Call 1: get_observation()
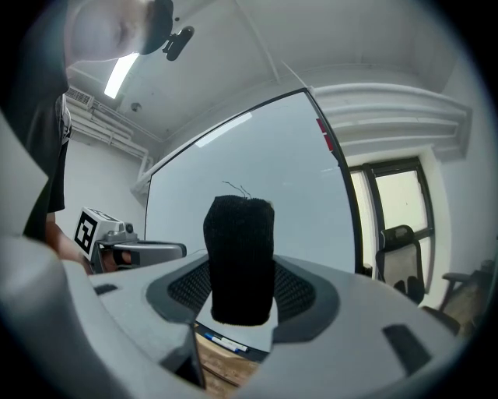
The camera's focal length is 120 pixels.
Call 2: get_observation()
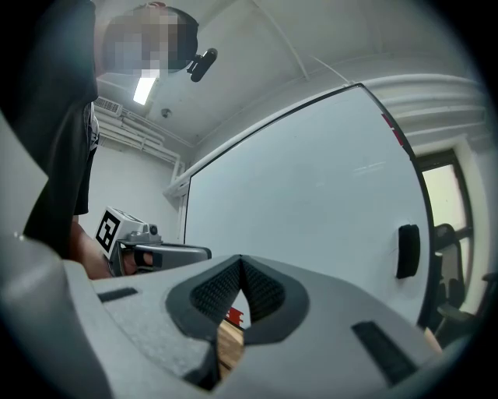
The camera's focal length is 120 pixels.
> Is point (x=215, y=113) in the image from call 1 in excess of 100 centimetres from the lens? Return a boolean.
True
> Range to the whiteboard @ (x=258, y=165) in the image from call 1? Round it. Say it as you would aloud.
Thirty-seven centimetres
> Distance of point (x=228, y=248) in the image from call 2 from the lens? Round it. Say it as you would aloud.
Fifty-one centimetres
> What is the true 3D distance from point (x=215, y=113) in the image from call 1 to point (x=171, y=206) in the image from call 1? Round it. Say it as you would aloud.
One hundred ninety-five centimetres
